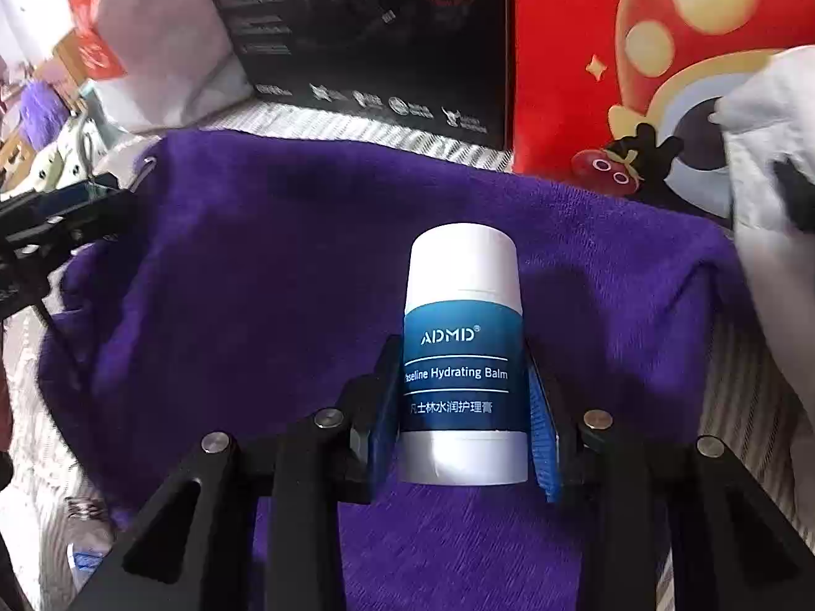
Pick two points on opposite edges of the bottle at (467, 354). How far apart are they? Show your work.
Physical span ≈ 3.2 cm
Endpoints: (403, 353), (522, 355)
Span in pixels = sqrt((522 - 403)^2 + (355 - 353)^2) = 119 px
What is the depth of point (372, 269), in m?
0.169
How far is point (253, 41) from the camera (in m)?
0.205
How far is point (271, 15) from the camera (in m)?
0.179
